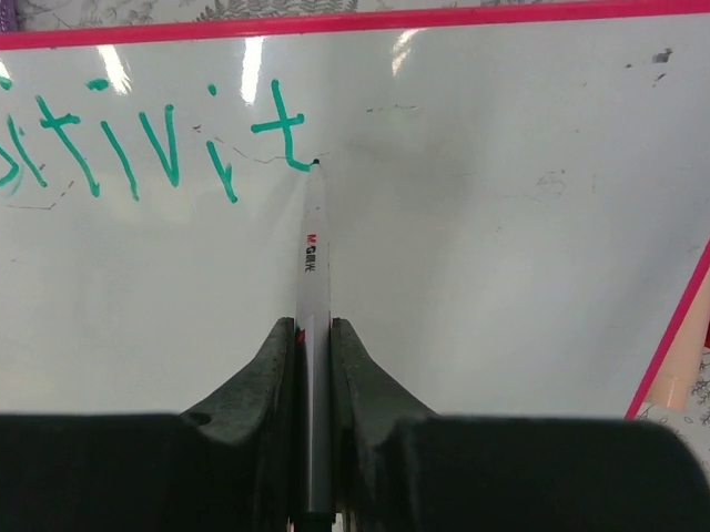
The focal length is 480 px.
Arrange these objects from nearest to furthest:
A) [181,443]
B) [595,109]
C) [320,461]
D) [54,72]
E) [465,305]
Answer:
[181,443] < [320,461] < [54,72] < [595,109] < [465,305]

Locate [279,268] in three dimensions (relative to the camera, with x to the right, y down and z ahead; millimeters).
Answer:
(-38, 1, 233)

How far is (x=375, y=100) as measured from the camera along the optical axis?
192 mm

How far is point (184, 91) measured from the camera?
0.185 metres

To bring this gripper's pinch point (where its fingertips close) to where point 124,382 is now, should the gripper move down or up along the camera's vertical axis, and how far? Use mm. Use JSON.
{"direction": "down", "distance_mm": 49}

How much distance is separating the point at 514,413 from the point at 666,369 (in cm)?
14.7

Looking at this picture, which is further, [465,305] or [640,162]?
[465,305]

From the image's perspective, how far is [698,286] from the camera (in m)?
0.254

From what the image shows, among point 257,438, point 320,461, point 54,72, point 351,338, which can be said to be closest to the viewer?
point 257,438

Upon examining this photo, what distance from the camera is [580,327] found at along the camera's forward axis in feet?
0.862

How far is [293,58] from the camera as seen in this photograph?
181 mm

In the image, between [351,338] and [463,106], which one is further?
[463,106]

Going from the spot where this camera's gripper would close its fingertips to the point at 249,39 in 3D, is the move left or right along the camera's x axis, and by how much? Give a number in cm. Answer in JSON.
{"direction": "left", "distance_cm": 2.7}

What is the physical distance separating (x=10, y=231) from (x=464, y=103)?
0.214 m

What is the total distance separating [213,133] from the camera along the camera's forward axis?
0.195 meters

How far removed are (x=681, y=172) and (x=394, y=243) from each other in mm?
129

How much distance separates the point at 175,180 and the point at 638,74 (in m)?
0.194

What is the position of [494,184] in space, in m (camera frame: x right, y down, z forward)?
(0.060, -0.036, 0.216)

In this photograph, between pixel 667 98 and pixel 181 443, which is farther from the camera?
pixel 667 98

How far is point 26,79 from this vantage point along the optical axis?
0.179 meters

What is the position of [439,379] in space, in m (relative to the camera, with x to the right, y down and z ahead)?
(0.048, 0.066, 0.280)

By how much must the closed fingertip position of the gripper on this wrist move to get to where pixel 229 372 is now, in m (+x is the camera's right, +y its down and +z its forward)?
(-0.060, 0.041, 0.121)

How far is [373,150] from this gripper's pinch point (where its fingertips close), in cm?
9.0

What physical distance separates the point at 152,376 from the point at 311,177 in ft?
0.517

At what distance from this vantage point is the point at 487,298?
0.249m

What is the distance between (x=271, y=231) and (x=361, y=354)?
0.121 metres

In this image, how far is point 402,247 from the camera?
23.0 cm
